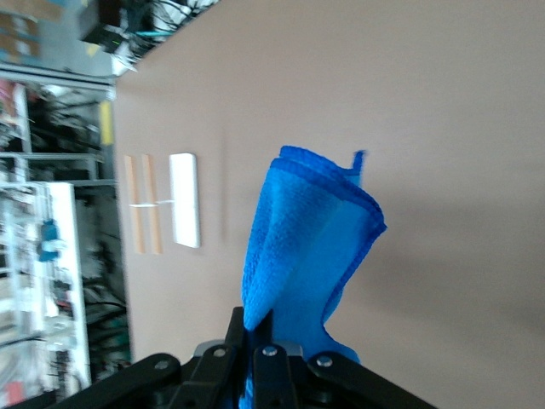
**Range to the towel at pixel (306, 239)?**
14 cm

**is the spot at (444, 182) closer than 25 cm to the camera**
no

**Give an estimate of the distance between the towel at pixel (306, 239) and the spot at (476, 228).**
32 cm

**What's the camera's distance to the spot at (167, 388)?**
11 cm

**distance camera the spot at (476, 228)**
37 cm

